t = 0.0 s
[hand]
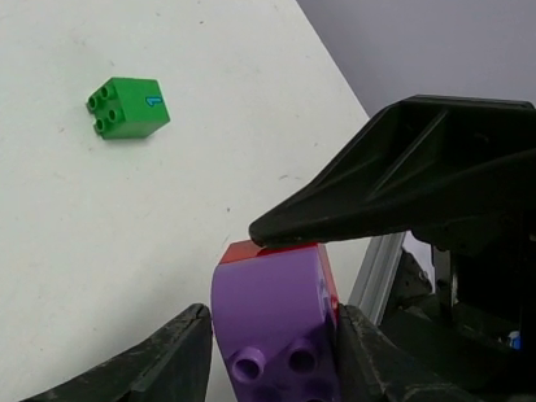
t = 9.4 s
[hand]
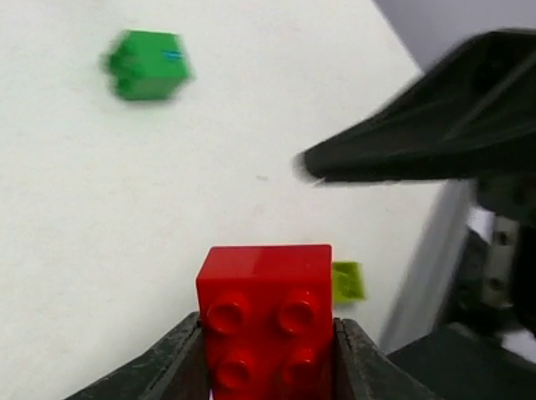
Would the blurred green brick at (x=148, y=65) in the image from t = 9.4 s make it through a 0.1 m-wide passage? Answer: Yes.
